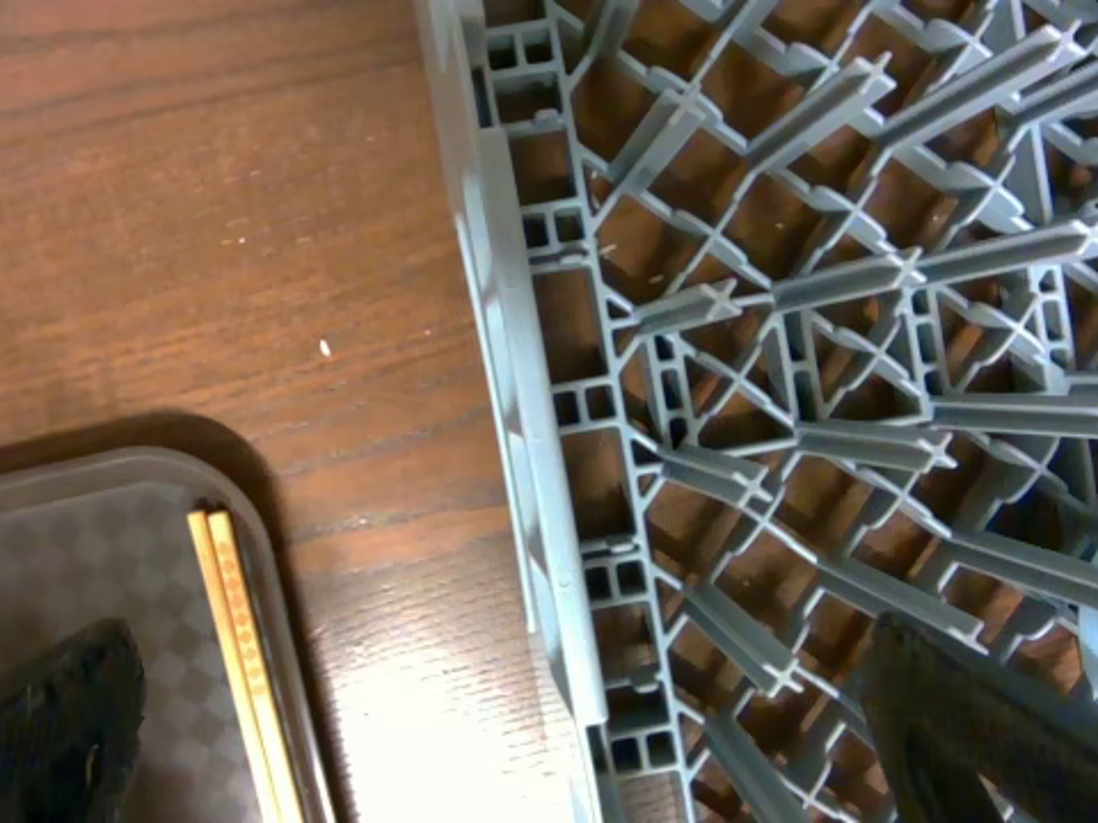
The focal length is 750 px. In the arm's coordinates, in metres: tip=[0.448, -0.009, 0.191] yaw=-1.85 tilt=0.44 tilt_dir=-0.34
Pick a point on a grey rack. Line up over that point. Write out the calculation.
Grey rack: at (1048, 67)
Spot straight below the gripper: (473, 504)
Gap right in the picture: about 0.160 m
Gap up in the picture: about 0.132 m
Picture right, in the arm's axes = (cos(yaw), sin(yaw)) = (cos(-1.85), sin(-1.85)) = (-0.276, -0.961)
Picture up, in the arm's axes = (-sin(yaw), cos(yaw)) = (0.961, -0.276)
Move = gap right * picture right + gap up * picture up = 0.160 * (-0.276, -0.961) + 0.132 * (0.961, -0.276) = (0.083, -0.190) m
Goal = tip + move = (0.448, -0.009) + (0.083, -0.190) = (0.531, -0.199) m
Distance to move = sqrt(0.083^2 + (-0.190)^2) = 0.207 m
Already lined up (within 0.02 m)? 0.207 >= 0.02, so no
